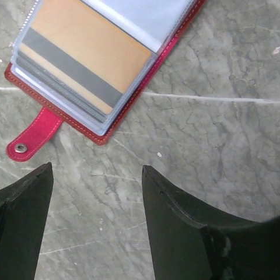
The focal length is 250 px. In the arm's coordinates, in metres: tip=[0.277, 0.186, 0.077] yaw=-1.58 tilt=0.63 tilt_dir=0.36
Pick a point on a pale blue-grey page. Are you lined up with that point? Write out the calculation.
Pale blue-grey page: pixel (145, 14)
Going straight down, the gripper lands at: (119, 138)
Offset right in the picture: about 0.019 m
Offset up in the picture: about 0.092 m
Picture right, in the arm's axes = (cos(yaw), sin(yaw)) = (cos(-1.58), sin(-1.58)) = (-0.009, -1.000)
Picture up, in the arm's axes = (-sin(yaw), cos(yaw)) = (1.000, -0.009)
Move = offset right * picture right + offset up * picture up = 0.019 * (-0.009, -1.000) + 0.092 * (1.000, -0.009) = (0.092, -0.020) m
Target = tip + move = (0.277, 0.186) + (0.092, -0.020) = (0.369, 0.166) m
Distance to move = sqrt(0.092^2 + (-0.020)^2) = 0.094 m
Lined up (within 0.02 m)? 0.094 >= 0.02, so no
